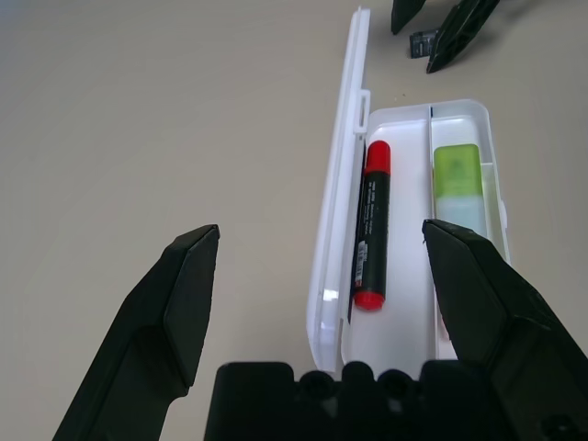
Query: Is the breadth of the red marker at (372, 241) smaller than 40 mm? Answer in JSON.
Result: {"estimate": true}
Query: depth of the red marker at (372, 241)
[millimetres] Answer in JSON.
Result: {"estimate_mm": 218}
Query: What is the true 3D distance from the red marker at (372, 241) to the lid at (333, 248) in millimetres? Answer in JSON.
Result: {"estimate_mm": 89}
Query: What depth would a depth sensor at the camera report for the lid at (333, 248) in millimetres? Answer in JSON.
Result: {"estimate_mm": 136}
